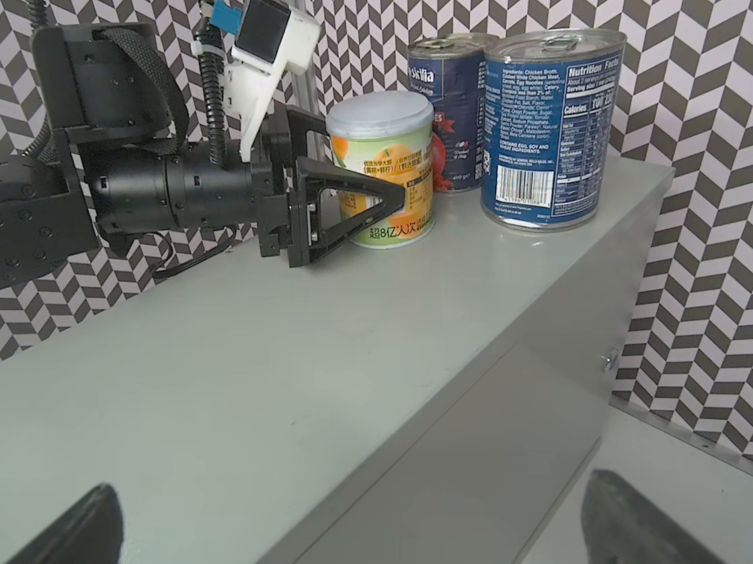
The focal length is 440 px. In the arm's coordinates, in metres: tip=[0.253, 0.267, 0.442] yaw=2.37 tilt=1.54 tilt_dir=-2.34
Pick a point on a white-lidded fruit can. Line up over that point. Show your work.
White-lidded fruit can: pixel (378, 124)
Spot straight below the gripper: below the image
Gap right in the image ~ 0.031 m
Gap up in the image ~ 0.241 m
Image right, in the arm's axes = (cos(yaw), sin(yaw)) = (cos(2.37), sin(2.37)) = (-0.717, 0.697)
Image up, in the arm's axes = (-sin(yaw), cos(yaw)) = (-0.697, -0.717)
Move = gap right * image right + gap up * image up = 0.031 * (-0.717, 0.697) + 0.241 * (-0.697, -0.717) = (-0.190, -0.151) m
Goal = tip + move = (0.253, 0.267) + (-0.190, -0.151) = (0.063, 0.116) m
Distance to move = sqrt((-0.190)**2 + (-0.151)**2) = 0.243 m
Lined up before the move (within 0.02 m)? 0.243 >= 0.02, so no
